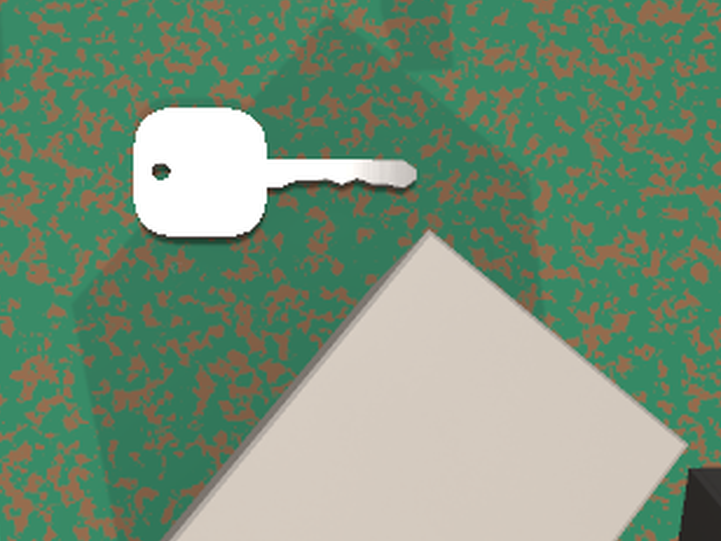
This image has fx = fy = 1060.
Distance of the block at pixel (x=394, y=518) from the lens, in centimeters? I'd say 15.6 cm.
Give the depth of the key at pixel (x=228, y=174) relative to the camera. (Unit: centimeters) 22.0 cm from the camera.
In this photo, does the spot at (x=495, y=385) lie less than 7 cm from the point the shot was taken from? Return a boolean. False
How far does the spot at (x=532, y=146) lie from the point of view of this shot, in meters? Its depth is about 0.234 m.
